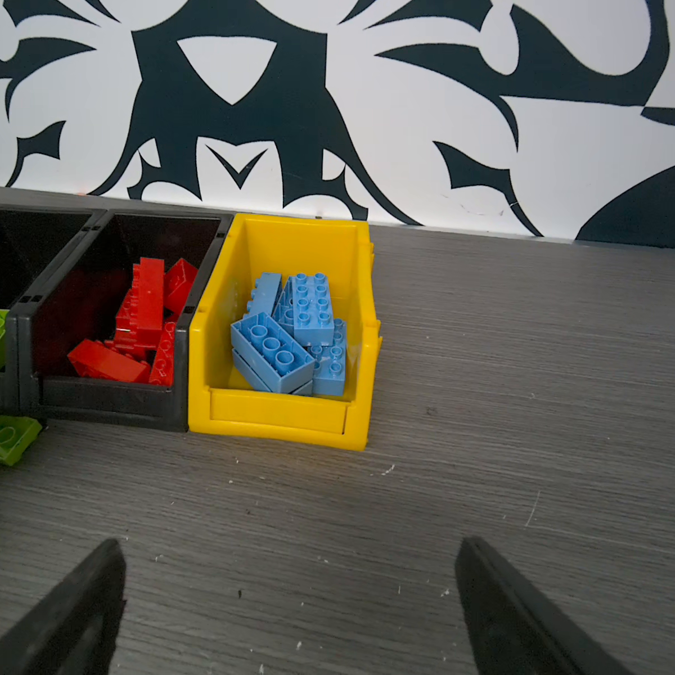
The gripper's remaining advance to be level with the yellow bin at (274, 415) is 14.0 cm.
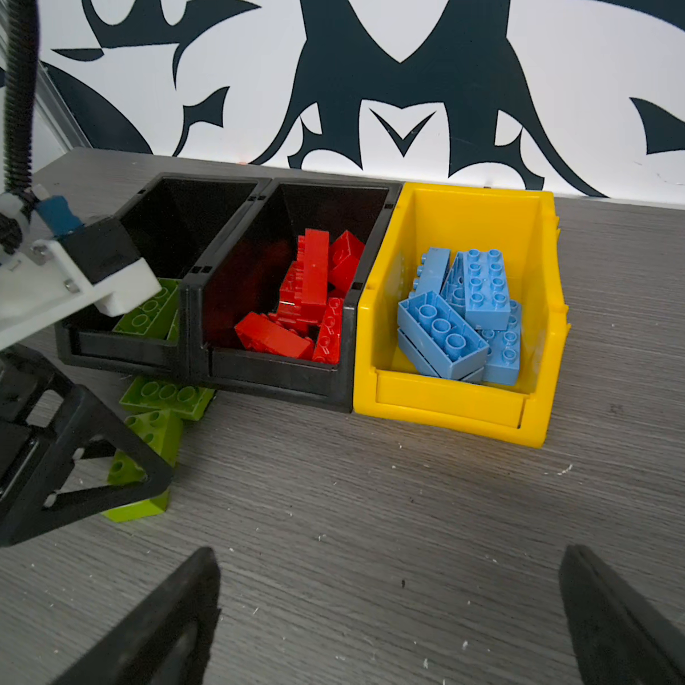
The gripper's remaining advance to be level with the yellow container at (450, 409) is 13.4 cm.
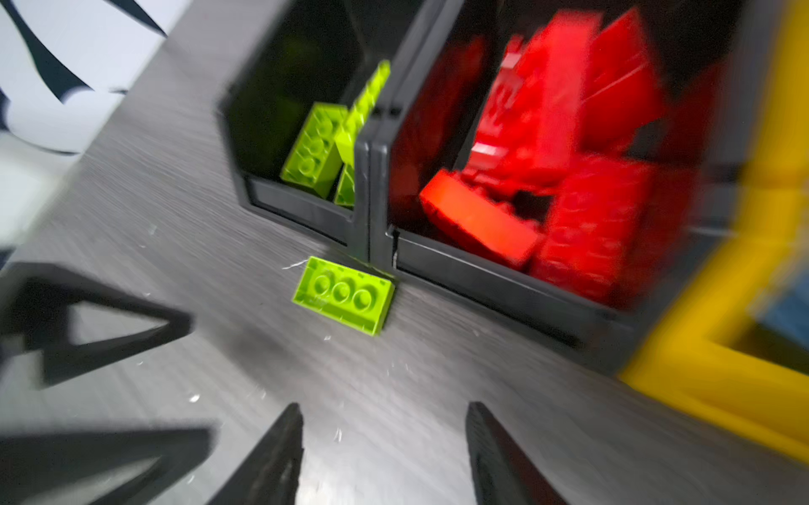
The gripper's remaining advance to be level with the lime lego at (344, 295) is 9.0 cm.
